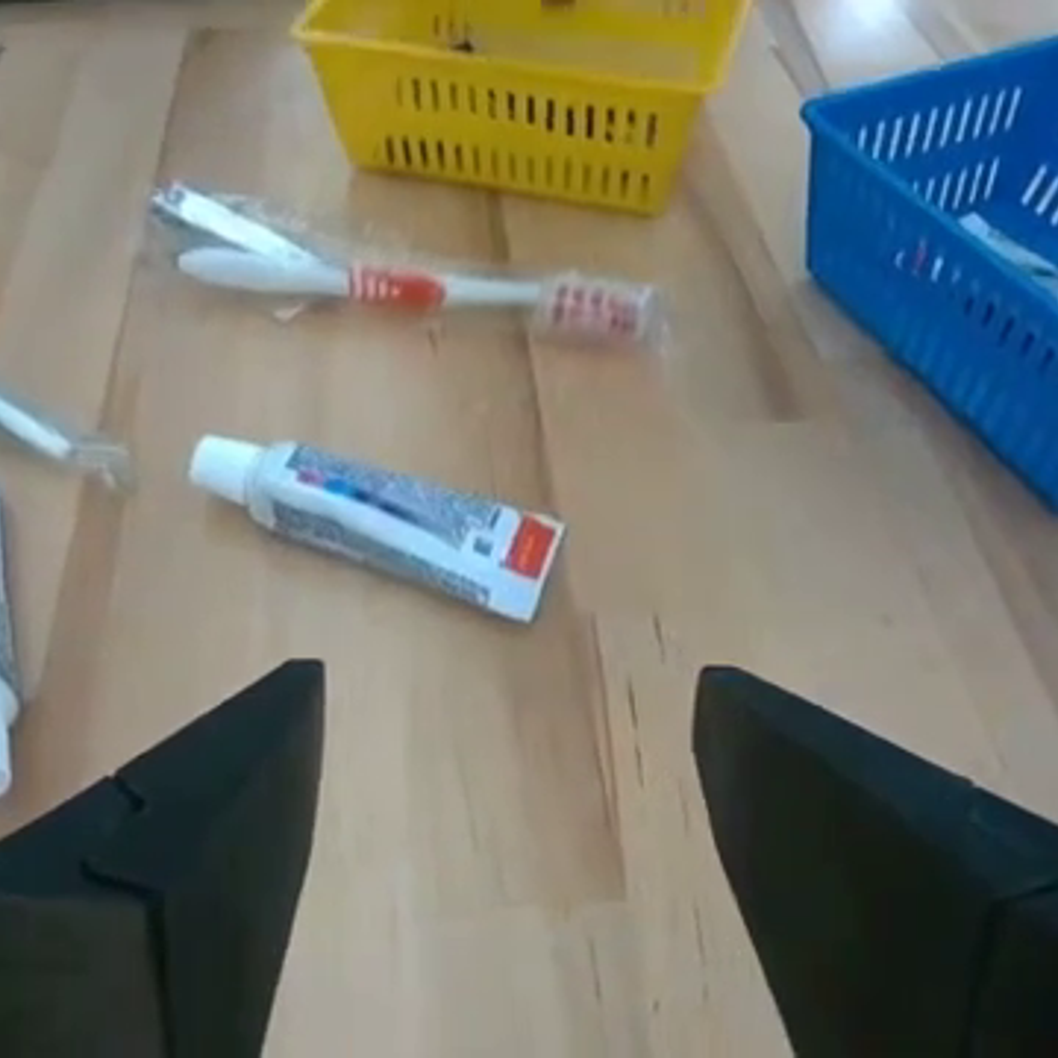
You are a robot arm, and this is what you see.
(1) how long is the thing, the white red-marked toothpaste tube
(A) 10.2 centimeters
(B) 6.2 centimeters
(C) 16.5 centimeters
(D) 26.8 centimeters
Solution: (A) 10.2 centimeters
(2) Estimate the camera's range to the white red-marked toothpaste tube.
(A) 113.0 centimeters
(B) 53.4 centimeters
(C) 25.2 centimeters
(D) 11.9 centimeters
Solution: (C) 25.2 centimeters
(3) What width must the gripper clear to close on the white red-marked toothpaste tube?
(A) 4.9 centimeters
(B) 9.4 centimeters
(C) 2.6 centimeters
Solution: (C) 2.6 centimeters
